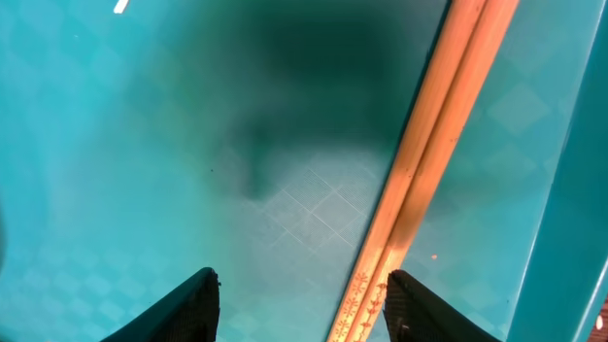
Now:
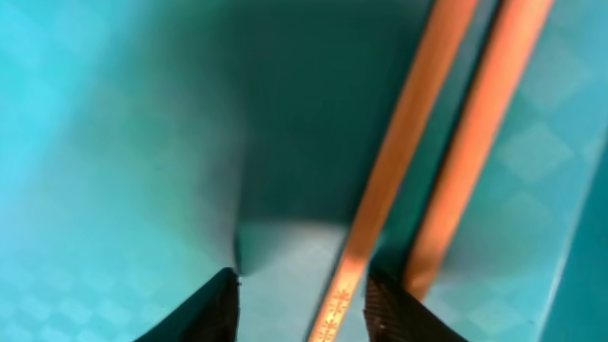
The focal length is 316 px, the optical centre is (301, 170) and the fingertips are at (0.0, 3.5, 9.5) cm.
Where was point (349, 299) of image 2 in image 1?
[367, 282]
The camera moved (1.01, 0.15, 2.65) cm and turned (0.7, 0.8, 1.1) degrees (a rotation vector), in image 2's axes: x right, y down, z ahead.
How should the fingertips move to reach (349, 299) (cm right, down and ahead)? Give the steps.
Match in image 1: (367, 282)
Lens distortion: small
Corrected for the turn = (367, 282) rotated by (-0.7, -0.8, -1.1) degrees = (365, 285)
Shift in x = 365 - 349 = 16 px
Pixels from centre = 365 - 301 = 64 px
Depth = (focal length * move right - pixels from centre * move ahead) / shift = (316 * 1.01 - 64 * 2.65) / 16 = (319.16 - 169.6) / 16 = 149.56 / 16 = 9.3 cm
Right of the camera = (x - centre x) * depth / focal length = (349 - 301) * 9.3 / 316 = 1.4 cm
Down from the camera = (y - centre y) * depth / focal length = (299 - 170) * 9.3 / 316 = 3.8 cm
From the fingertips = (right, down, depth) - fingertips = (1.4, 3.8, 9.3) - (0.0, 3.5, 9.5) = (1.4, 0.3, -0.2) cm
Would the fingertips close on that exact spot? yes
